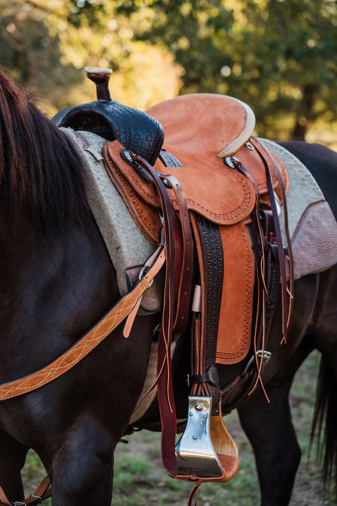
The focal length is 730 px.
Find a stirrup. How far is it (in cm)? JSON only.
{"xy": [203, 441], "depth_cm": 143.4}
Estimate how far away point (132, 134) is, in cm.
143.2
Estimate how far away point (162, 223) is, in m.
1.399
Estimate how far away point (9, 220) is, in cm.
124.5
